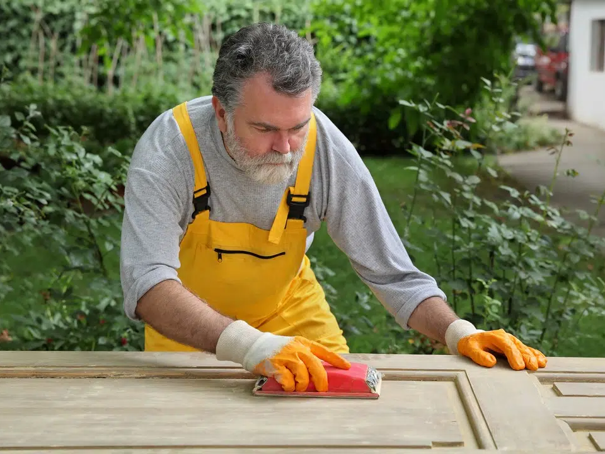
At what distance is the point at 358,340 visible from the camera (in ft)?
14.7

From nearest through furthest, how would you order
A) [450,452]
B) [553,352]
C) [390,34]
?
1. [450,452]
2. [553,352]
3. [390,34]

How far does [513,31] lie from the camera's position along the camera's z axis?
5536 mm

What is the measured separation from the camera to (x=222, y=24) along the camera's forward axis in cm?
1166

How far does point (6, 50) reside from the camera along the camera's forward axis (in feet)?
38.0

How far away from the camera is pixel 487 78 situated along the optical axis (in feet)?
19.1

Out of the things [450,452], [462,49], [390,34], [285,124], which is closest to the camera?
[450,452]

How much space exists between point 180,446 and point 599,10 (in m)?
14.9

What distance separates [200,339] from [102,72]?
32.6ft

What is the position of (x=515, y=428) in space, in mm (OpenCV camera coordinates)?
(434, 411, 1613)

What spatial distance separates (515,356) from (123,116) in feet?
24.9

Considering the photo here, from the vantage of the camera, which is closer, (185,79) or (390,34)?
(390,34)

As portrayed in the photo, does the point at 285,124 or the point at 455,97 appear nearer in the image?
the point at 285,124

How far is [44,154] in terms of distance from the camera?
3359mm

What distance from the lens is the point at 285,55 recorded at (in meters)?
2.11

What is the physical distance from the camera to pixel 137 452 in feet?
4.93

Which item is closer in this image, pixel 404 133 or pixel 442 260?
pixel 442 260

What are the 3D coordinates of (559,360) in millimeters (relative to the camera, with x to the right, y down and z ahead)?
(664, 346, 2040)

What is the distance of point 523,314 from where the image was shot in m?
3.21

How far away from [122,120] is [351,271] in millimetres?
4298

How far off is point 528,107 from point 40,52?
813 cm

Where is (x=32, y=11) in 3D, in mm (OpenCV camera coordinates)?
(-3868, -3083, 11364)

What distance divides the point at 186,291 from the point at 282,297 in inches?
22.0
